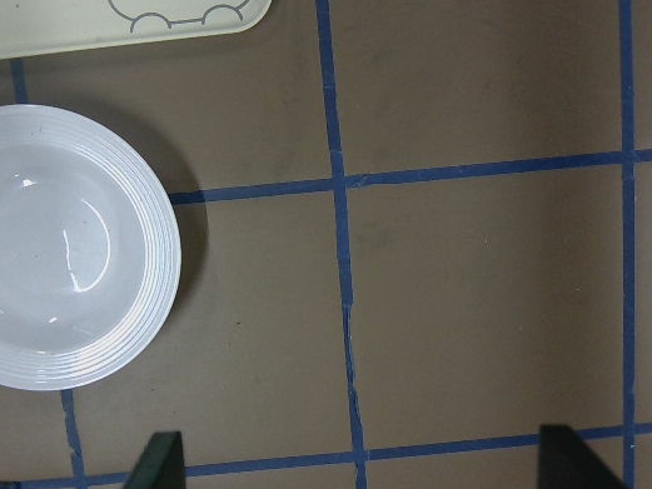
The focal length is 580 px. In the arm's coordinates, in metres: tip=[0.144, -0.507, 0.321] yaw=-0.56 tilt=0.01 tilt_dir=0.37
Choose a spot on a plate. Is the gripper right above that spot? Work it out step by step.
Plate: at (45, 243)
Where the gripper would land: (327, 268)
Gap right in the image ≈ -0.229 m
Gap up in the image ≈ 0.025 m
Image right, in the arm's axes = (cos(yaw), sin(yaw)) = (cos(-0.56), sin(-0.56)) = (0.847, -0.531)
Image up, in the arm's axes = (-sin(yaw), cos(yaw)) = (0.531, 0.847)
Move = gap right × image right + gap up × image up = -0.229 × (0.847, -0.531) + 0.025 × (0.531, 0.847) = (-0.181, 0.143) m
New position = tip + move = (0.144, -0.507) + (-0.181, 0.143) = (-0.037, -0.364) m
Length of the move = √((-0.181)² + 0.143²) = 0.231 m
Lined up (within 0.02 m)? 0.231 ≥ 0.02, so no
